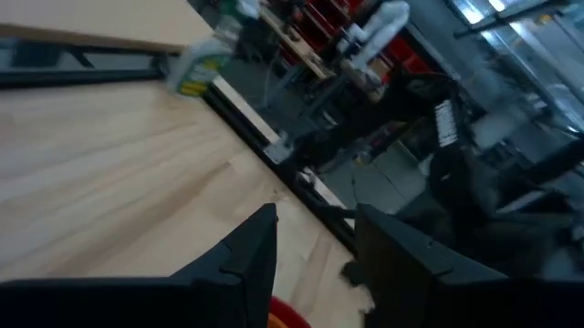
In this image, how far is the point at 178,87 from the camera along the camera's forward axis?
2.240 feet

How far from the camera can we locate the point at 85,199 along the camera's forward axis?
38.9 cm

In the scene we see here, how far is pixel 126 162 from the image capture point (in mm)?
474

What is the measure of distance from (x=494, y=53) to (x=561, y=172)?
517.5 cm

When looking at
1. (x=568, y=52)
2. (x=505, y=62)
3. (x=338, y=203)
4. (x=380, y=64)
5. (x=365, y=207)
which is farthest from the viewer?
(x=505, y=62)

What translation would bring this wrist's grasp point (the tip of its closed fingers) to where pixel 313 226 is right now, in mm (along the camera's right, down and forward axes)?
(40, 134, 652)

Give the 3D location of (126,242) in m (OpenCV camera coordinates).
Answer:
(-0.223, 0.101, 0.390)

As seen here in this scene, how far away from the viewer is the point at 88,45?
1.865ft

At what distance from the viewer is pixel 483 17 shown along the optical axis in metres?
4.422

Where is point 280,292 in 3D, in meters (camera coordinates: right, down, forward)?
(-0.024, 0.228, 0.536)

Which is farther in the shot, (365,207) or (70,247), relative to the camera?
(70,247)

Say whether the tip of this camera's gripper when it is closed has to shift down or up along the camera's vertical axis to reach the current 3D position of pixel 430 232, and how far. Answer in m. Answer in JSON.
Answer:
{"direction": "down", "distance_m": 0.053}

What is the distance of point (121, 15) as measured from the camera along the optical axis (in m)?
0.675

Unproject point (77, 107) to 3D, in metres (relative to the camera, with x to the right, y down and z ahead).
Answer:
(-0.351, -0.097, 0.474)

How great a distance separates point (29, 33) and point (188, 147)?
0.303 meters

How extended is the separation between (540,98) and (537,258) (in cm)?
582.1

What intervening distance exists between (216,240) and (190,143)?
0.747ft

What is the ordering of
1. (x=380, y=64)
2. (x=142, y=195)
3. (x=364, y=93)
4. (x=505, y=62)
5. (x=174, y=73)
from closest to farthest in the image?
(x=142, y=195) < (x=174, y=73) < (x=364, y=93) < (x=380, y=64) < (x=505, y=62)

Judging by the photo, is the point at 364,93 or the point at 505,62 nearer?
the point at 364,93

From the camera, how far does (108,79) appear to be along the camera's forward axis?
0.559m

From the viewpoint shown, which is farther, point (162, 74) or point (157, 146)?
point (162, 74)

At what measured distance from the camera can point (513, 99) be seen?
4778 mm

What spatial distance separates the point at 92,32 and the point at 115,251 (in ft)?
1.458

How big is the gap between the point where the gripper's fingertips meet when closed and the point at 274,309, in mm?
318

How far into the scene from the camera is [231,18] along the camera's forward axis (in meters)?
0.628

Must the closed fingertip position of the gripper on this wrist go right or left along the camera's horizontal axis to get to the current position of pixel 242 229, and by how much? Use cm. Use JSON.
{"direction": "left", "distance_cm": 2.4}

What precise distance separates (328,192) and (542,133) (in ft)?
18.144
